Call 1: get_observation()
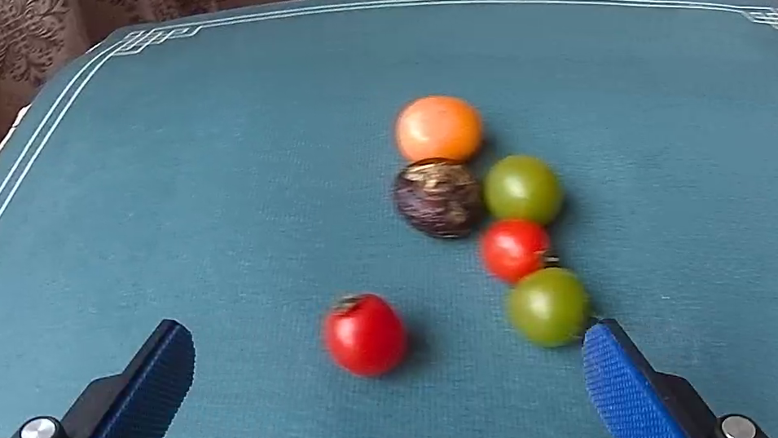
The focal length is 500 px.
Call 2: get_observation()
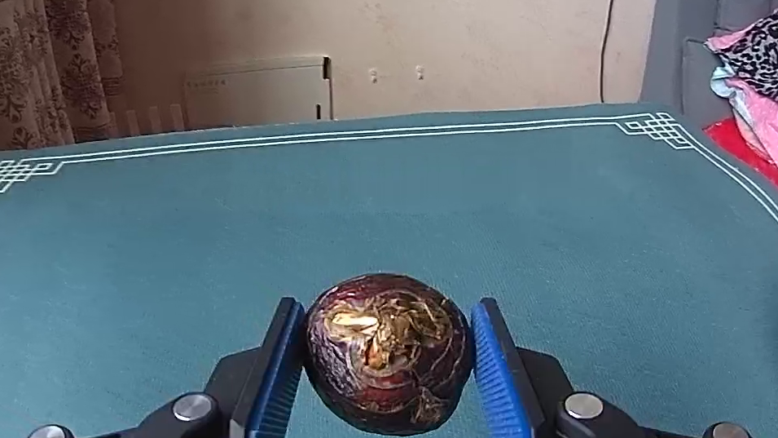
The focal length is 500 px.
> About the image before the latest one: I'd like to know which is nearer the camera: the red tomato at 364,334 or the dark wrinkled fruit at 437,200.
red tomato
